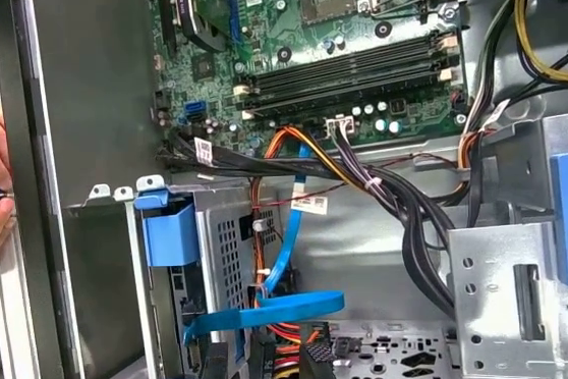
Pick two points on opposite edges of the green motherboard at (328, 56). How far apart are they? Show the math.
Real size ≈ 24.6 cm
Opposite edges: (155, 56), (461, 56)
Size in pixels = 461 − 155 = 306 px
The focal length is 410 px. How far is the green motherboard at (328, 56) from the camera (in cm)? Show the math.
Depth = focal length × real size ÷ size in pixels = 410 × 24.6 ÷ 306 = 33.0 cm
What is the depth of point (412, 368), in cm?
26.2
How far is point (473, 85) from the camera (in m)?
0.277
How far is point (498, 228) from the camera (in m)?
0.150
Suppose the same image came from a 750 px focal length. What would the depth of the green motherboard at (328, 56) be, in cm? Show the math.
Depth = focal length × real size ÷ size in pixels = 750 × 24.6 ÷ 306 = 60.3 cm
